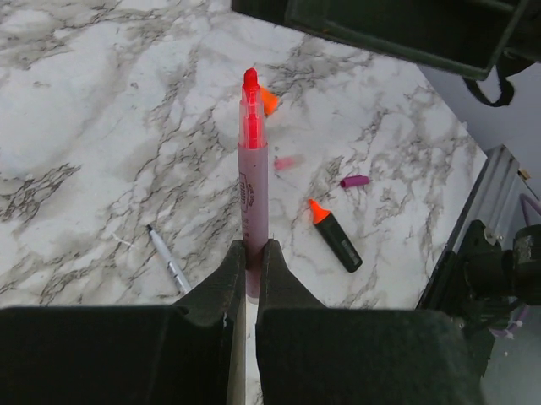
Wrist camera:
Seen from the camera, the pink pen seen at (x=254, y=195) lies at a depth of 12 cm.
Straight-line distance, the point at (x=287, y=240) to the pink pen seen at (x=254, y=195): 25 cm.
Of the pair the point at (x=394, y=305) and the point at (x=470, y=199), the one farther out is the point at (x=470, y=199).
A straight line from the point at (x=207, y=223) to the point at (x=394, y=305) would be 26 cm long.
